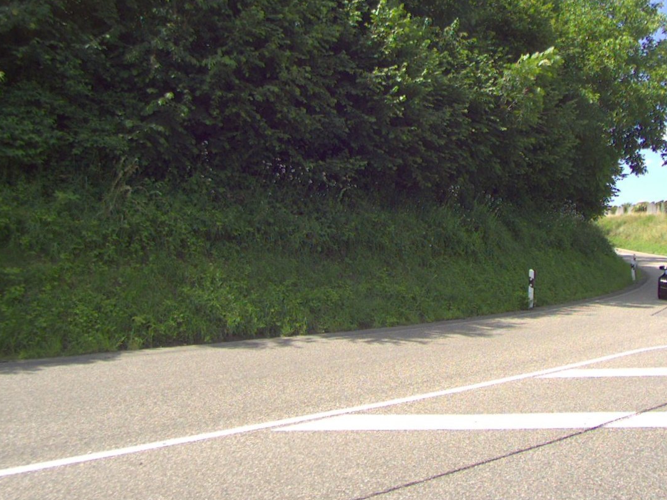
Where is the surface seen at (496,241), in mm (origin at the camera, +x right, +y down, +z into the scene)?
(5261, -256, 19844)

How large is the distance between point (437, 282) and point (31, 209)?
31.7ft

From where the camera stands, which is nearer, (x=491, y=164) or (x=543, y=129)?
(x=491, y=164)

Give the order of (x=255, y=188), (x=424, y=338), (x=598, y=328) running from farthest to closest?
(x=255, y=188) > (x=598, y=328) > (x=424, y=338)

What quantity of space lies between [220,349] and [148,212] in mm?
3694

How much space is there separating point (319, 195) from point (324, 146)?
2241mm

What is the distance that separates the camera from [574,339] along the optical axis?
1071 cm

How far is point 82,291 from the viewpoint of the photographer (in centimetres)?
996

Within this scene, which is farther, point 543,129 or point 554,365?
point 543,129

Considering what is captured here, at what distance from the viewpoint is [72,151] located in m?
11.9

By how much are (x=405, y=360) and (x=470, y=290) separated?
8.54m

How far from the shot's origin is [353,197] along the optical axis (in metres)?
15.8

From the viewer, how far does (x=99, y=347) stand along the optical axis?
899cm

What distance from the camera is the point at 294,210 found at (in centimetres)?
1454

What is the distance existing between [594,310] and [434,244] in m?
4.38

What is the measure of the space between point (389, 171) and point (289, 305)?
6602mm

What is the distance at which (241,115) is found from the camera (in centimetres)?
1310

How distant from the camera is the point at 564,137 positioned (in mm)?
23876

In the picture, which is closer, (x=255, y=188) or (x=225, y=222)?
(x=225, y=222)

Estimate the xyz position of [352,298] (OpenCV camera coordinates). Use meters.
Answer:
(0.41, 1.02, 13.23)

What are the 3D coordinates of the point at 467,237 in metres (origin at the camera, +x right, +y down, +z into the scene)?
(3.96, -0.34, 18.20)

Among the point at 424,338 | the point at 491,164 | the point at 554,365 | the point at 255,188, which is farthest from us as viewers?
the point at 491,164

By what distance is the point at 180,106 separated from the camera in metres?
11.9
